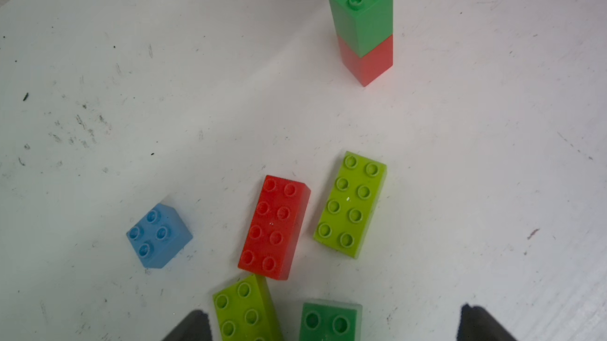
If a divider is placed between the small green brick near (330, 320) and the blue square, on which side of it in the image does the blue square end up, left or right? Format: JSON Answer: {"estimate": "left"}
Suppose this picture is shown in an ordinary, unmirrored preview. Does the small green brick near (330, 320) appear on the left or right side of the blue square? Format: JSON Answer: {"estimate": "right"}
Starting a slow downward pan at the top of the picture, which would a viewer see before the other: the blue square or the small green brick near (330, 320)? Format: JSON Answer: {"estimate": "the blue square"}
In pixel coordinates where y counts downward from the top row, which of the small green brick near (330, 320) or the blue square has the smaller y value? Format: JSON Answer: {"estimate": "the blue square"}
